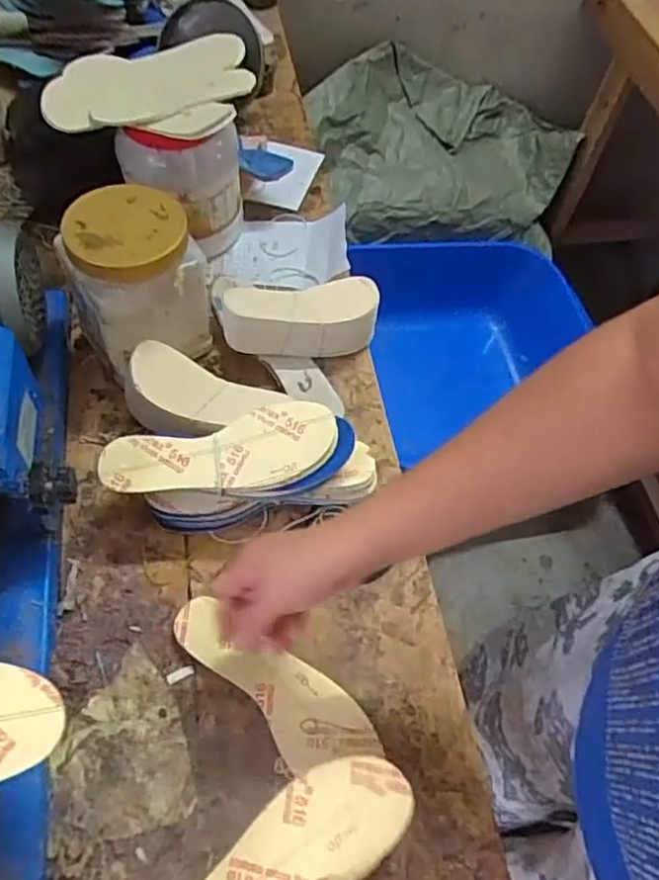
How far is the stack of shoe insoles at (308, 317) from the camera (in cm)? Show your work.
Endpoints: (220, 325), (378, 311)
Physical size ≈ 17.8 cm
Size in the image = sqrt((378 - 220)^2 + (325 - 311)^2) = 159 px
Focal length ≈ 650 px
Depth = focal length * physical size / size in the image = 650 * 17.8 / 159 = 72.8 cm
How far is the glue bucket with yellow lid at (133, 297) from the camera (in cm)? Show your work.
Endpoints: (131, 184), (195, 359)
Physical size ≈ 19.5 cm
Size in the image = sqrt((195 - 131)^2 + (359 - 184)^2) = 186 px
Depth = focal length * physical size / size in the image = 650 * 19.5 / 186 = 68.1 cm
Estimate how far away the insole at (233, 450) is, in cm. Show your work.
Endpoints: (99, 481), (338, 429)
Physical size ≈ 22.4 cm
Size in the image = sqrt((338 - 99)^2 + (481 - 429)^2) = 245 px
Depth = focal length * physical size / size in the image = 650 * 22.4 / 245 = 59.4 cm
